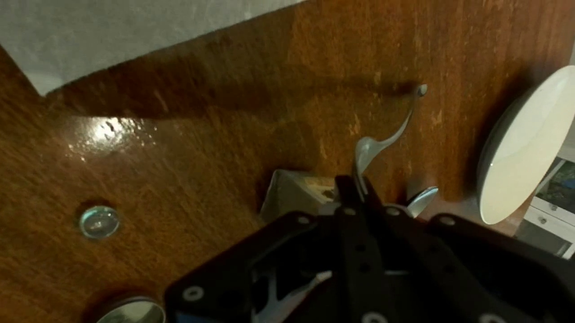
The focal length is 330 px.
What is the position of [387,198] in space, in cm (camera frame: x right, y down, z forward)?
(9.6, 3.5, 32.5)

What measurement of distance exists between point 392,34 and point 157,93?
0.169m

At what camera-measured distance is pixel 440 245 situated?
10.0 cm

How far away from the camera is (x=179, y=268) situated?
0.691ft

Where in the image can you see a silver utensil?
[367,147]

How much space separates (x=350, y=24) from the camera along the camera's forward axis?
21.2cm

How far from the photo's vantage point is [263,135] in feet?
0.681

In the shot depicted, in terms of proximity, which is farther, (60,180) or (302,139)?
(302,139)

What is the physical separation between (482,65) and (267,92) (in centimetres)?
24.7

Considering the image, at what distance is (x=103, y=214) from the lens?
0.553 ft

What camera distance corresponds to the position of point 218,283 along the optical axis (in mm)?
88

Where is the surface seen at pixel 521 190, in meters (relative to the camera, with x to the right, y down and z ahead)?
(0.345, 0.042, 0.492)

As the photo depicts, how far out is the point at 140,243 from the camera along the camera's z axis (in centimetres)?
18.8

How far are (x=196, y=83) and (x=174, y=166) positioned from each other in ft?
0.155

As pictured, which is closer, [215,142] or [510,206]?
[215,142]

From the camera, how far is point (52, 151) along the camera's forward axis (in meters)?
0.145

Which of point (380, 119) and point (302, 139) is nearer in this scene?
point (302, 139)

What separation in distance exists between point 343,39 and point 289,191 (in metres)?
0.105
